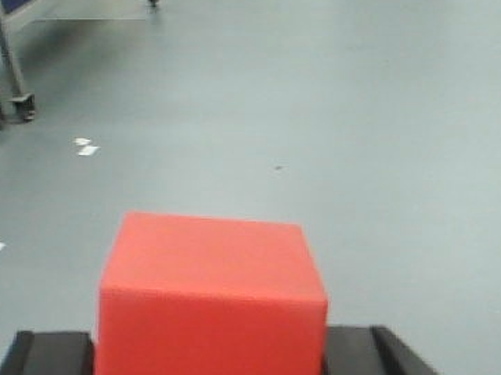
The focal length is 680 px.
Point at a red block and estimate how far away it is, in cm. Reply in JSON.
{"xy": [215, 303], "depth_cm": 10.4}
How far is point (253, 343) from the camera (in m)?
0.106
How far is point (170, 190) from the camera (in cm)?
205.1
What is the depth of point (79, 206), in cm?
205.7
